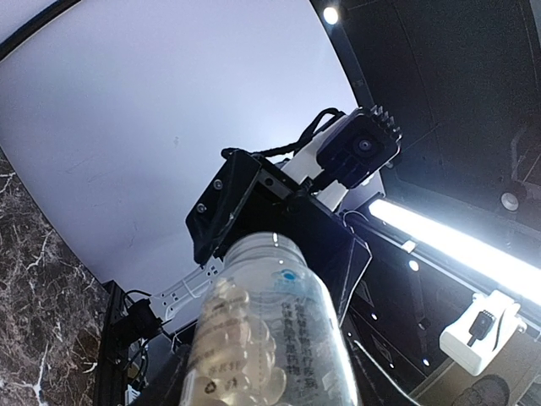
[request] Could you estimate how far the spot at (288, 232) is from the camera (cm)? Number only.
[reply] 21.0
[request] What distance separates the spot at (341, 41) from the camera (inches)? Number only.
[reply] 99.2
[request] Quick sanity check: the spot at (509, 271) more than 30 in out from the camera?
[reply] Nope.
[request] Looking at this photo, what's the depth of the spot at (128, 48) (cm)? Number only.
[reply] 61.3
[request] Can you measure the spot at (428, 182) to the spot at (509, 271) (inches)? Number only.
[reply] 117.4
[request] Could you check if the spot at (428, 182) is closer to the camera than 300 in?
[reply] Yep.
